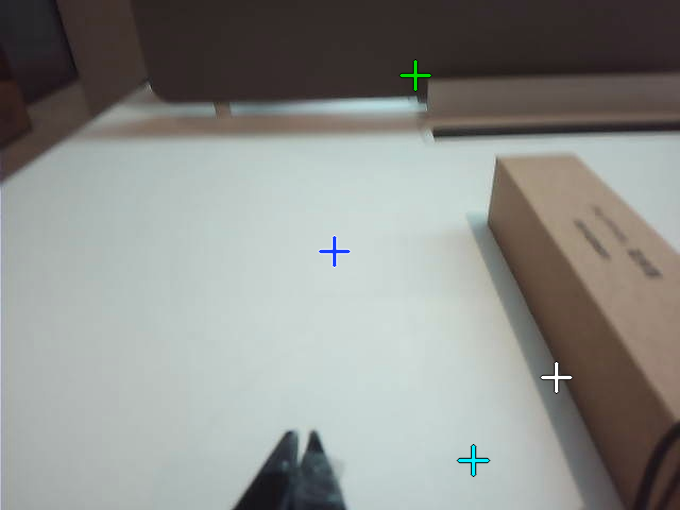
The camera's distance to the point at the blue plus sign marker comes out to 42.0 cm.
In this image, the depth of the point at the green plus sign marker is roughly 73.8 cm.
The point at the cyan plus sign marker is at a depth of 24.5 cm.
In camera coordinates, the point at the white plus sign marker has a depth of 28.9 cm.
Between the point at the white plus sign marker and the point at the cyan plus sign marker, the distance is 8.1 cm.
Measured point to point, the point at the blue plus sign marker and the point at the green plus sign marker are 43.4 cm apart.
